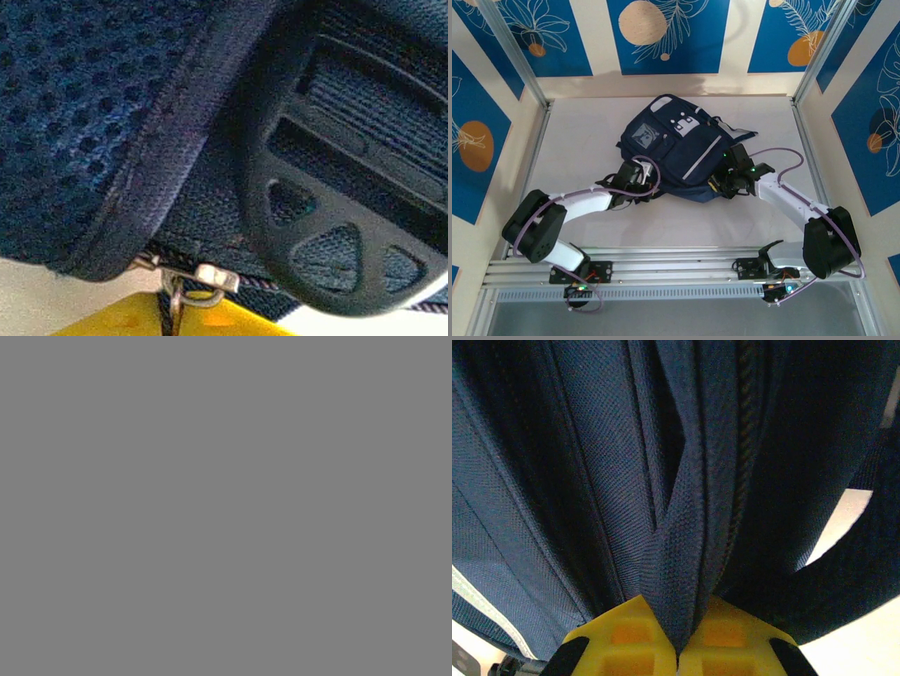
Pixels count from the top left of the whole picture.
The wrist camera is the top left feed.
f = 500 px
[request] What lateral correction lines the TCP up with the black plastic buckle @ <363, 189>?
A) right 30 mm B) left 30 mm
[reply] A
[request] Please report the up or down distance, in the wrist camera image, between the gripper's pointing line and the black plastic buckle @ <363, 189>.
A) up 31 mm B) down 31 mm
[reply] A
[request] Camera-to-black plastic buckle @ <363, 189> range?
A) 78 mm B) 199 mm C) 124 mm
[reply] A
